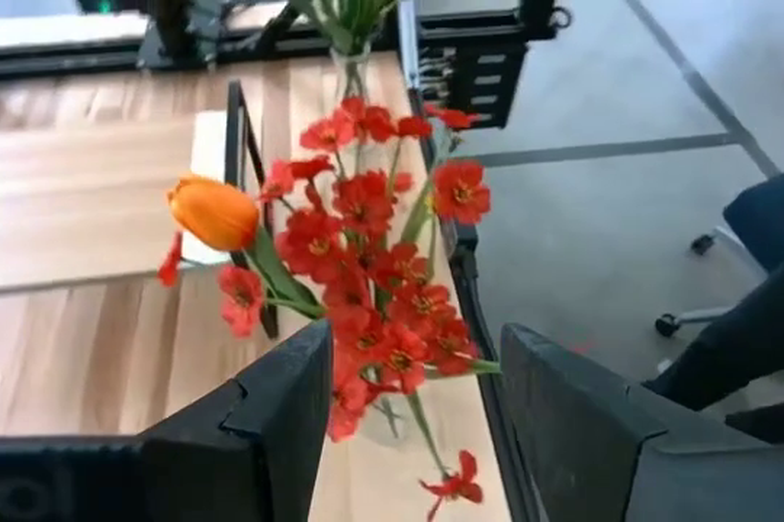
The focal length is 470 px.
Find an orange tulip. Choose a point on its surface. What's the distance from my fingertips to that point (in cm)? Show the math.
Where the fingertips would meet: pixel (424, 346), depth ~ 11.0 cm
Orange tulip: pixel (214, 210), depth ~ 21.9 cm
Ahead = object depth - fingertip depth = 21.9 - 11.0 = 10.9 cm
Right of the fingertips ~ -8.8 cm
Down from the fingertips ~ -4.4 cm
Straight-line distance = sqrt(ahead**2 + right**2 + down**2) = sqrt(10.9**2 + (-8.8)**2 + (-4.4)**2) = 14.7 cm
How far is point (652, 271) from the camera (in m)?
1.522
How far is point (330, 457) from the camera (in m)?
0.439
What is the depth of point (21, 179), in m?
0.437
